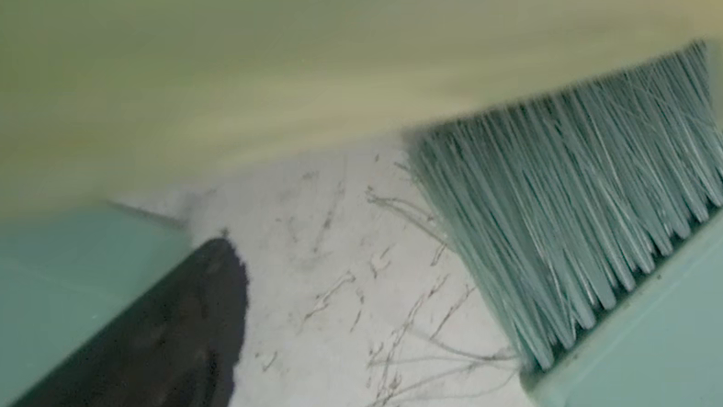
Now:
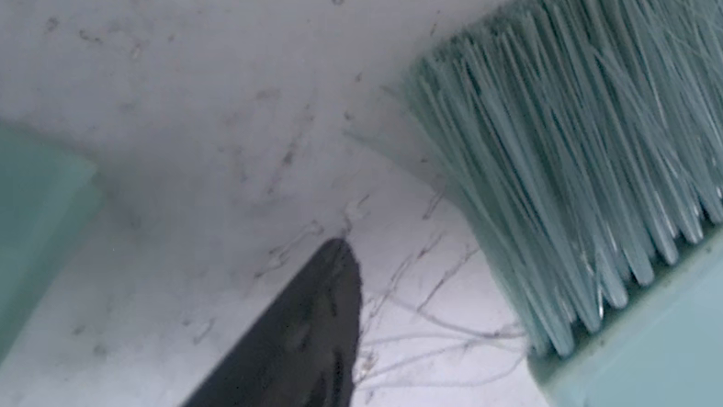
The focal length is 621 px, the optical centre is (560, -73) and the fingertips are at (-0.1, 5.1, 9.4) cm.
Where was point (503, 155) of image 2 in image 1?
[486, 209]
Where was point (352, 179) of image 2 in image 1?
[375, 237]
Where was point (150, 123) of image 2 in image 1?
[226, 202]
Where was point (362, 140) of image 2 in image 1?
[382, 205]
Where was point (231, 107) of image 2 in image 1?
[284, 187]
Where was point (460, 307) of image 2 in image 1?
[464, 335]
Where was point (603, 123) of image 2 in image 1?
[564, 178]
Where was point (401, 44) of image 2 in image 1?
[408, 131]
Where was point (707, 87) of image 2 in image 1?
[648, 143]
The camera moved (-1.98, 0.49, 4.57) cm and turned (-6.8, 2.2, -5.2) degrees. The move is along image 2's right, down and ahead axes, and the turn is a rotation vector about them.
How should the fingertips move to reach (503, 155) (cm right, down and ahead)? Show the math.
In image 1: (486, 209)
Lens distortion: small
Corrected for the turn = (486, 209) rotated by (6.8, -2.2, 5.2) degrees = (444, 117)
Parallax in x = 444 − 503 = -59 px
Pixels from centre = 444 − 560 = -116 px
Depth = (focal length × move right − pixels from centre × move ahead) ÷ parallax = (621 × (-1.98) − (-116) × 4.57) ÷ (-59) = (-1229.58 − (-530.12)) ÷ (-59) = -699.46 ÷ (-59) = 11.9 cm
Right of the camera ≈ -1.1 cm
Down from the camera ≈ 4.1 cm
From the fingertips = (right, down, depth) − fingertips = (-1.1, 4.1, 11.9) − (-0.1, 5.1, 9.4) = (-1.0, -1.0, 2.5) cm
Between the fingers? no
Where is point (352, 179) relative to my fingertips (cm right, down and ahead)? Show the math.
In image 1: (375, 237)
Lens distortion: small, but non-square pixels can throw off triangulation
Depth by eye ≈ 11.9 cm
Right of the camera ≈ -4.0 cm
Down from the camera ≈ 4.5 cm
From the fingertips = (right, down, depth) − fingertips = (-4.0, 4.5, 11.9) − (-0.1, 5.1, 9.4) = (-3.9, -0.6, 2.5) cm
Between the fingers? no
